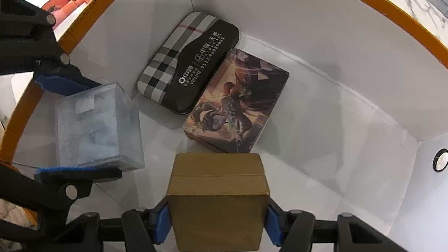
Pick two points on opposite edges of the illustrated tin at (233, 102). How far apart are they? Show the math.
True size ~ 5.5 cm
Edges: (206, 88), (267, 120)
Apparent size = sqrt((267 - 206)**2 + (120 - 88)**2) = 69 px
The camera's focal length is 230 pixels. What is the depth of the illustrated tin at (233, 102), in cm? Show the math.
Depth = focal length * true size / apparent size = 230 * 5.5 / 69 = 18.3 cm
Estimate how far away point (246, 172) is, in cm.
12.8
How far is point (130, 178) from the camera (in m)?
0.199
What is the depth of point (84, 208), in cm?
19.5
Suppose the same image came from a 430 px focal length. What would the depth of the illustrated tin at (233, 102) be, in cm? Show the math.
Depth = focal length * true size / apparent size = 430 * 5.5 / 69 = 34.3 cm
